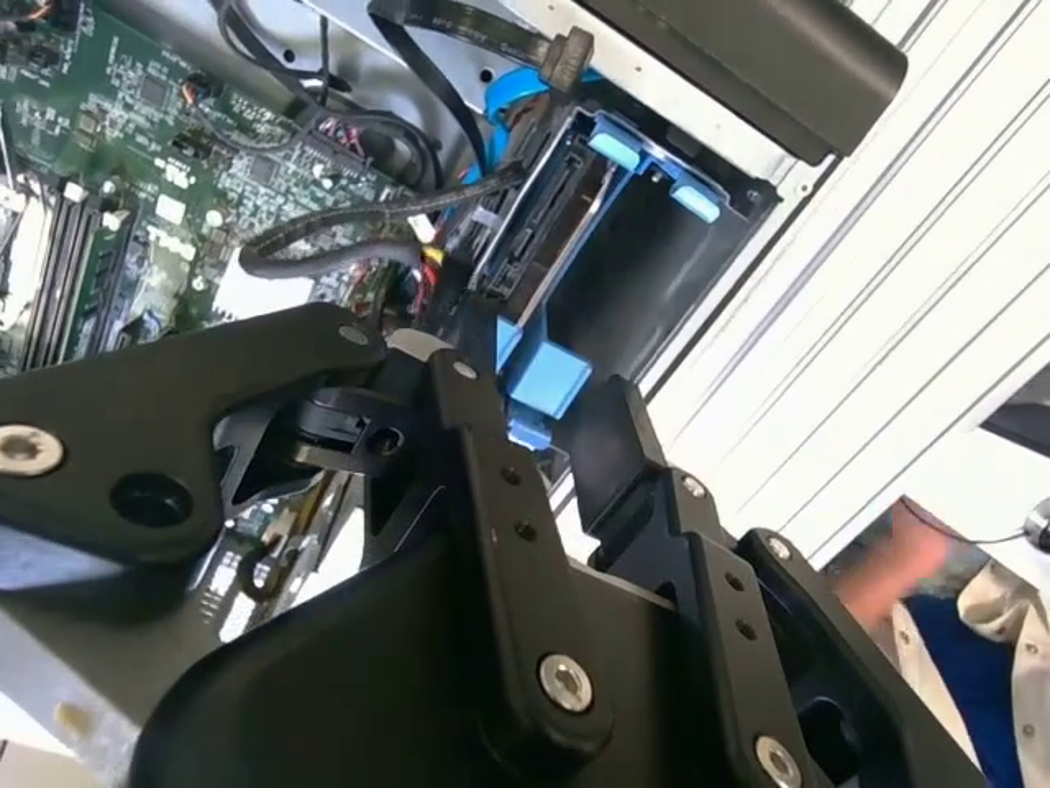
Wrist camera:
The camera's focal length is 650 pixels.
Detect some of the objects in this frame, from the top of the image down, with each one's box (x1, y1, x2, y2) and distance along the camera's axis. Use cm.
black cable: [369, 2, 489, 174]; 22.1 cm
green motherboard: [0, 3, 397, 371]; 34.1 cm
blue cable: [463, 67, 602, 184]; 19.0 cm
black cable: [184, 85, 317, 154]; 32.7 cm
black cable: [368, 266, 399, 333]; 32.3 cm
black cable: [235, 542, 281, 604]; 44.6 cm

